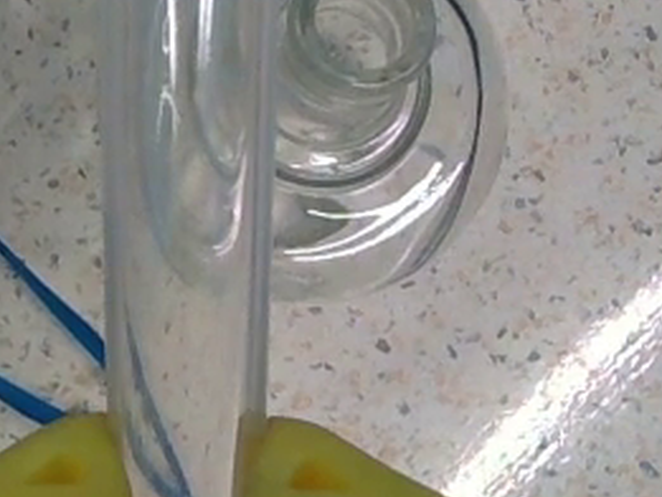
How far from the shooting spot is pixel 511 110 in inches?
9.61

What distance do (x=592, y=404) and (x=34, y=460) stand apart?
7.17 inches

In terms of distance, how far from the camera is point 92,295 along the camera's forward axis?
22.0 centimetres

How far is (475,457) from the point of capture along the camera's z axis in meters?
0.235

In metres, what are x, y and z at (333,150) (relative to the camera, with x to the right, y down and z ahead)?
(0.000, -0.017, 0.171)

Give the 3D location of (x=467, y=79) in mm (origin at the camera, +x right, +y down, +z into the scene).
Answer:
(25, -32, 189)

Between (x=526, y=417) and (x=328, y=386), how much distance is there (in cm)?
4.6

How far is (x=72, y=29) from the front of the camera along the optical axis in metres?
0.222

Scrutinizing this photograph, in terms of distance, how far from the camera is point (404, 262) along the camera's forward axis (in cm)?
18.8

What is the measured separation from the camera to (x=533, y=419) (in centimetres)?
23.9

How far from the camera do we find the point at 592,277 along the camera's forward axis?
0.245 metres

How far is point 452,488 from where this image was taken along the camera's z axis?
233mm

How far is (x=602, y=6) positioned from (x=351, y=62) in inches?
5.05

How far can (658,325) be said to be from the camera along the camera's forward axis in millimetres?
247

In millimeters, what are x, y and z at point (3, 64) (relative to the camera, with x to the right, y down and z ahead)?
(-75, -42, 217)
